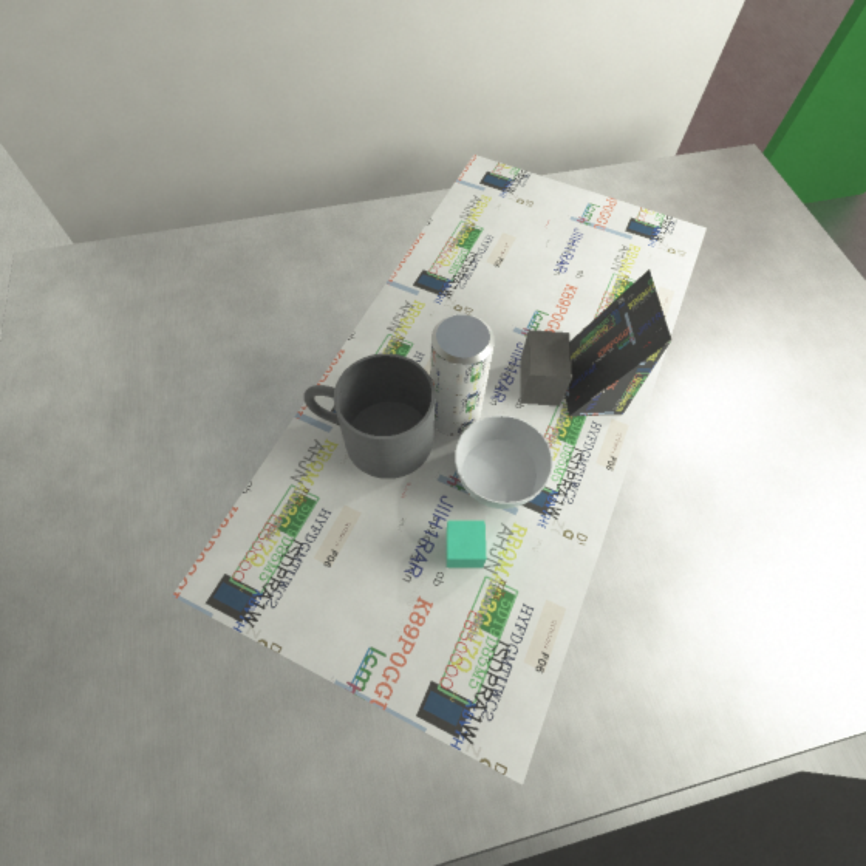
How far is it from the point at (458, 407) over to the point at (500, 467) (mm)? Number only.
79
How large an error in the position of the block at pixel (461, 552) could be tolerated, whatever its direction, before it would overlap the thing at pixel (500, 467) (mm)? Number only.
17
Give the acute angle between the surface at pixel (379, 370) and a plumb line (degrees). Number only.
0
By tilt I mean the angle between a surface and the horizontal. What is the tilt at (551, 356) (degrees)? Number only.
0
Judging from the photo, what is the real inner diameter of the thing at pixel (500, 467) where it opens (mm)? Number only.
88
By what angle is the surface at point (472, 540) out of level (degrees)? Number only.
0
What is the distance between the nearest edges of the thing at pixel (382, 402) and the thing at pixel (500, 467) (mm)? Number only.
27
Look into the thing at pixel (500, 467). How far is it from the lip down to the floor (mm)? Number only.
34
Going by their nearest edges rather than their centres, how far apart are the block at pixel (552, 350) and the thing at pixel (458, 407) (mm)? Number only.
45
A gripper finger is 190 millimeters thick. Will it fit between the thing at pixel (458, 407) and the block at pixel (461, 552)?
no
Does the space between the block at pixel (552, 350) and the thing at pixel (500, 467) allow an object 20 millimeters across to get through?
yes
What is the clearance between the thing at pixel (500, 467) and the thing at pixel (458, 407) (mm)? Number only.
8
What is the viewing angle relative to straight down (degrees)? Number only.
28
